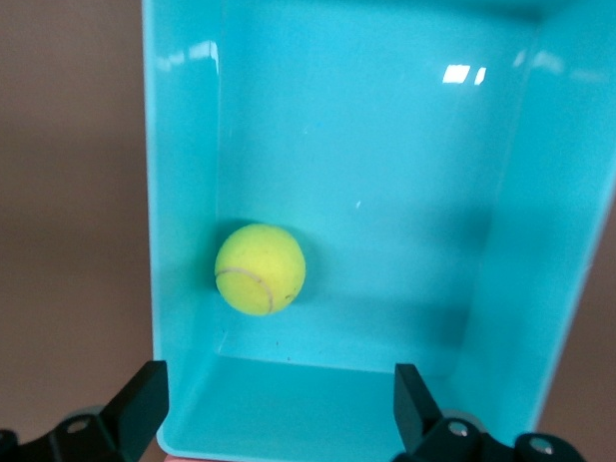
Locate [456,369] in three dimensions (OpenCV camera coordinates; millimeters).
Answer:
(123, 114, 315)

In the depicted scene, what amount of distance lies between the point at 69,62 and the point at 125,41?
4.1 cm

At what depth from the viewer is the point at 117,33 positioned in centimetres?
24.4

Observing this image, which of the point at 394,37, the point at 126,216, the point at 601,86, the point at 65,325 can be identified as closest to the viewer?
the point at 601,86

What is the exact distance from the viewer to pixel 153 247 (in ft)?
0.671

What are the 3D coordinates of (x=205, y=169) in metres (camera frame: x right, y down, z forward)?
(-0.067, -0.040, 0.253)

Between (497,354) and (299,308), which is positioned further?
(299,308)

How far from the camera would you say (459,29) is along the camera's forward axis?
238 millimetres

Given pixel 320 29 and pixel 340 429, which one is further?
pixel 340 429

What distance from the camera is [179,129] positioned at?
20.9 centimetres

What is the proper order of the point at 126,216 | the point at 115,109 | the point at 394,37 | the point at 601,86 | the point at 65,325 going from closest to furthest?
1. the point at 601,86
2. the point at 394,37
3. the point at 115,109
4. the point at 126,216
5. the point at 65,325

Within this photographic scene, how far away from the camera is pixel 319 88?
250mm

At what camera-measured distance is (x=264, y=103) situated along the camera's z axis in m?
0.257

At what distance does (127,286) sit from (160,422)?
18.5cm

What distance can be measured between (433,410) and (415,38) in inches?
8.48

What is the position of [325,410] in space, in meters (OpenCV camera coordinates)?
(0.013, 0.131, 0.281)

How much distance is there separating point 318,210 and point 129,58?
6.29 inches

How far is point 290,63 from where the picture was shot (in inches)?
9.72

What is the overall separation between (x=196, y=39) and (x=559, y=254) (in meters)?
0.235

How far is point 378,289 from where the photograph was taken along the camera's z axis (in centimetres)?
29.8

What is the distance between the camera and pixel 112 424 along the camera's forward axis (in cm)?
11.3

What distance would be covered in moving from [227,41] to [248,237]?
127mm

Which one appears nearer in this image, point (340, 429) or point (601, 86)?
point (601, 86)
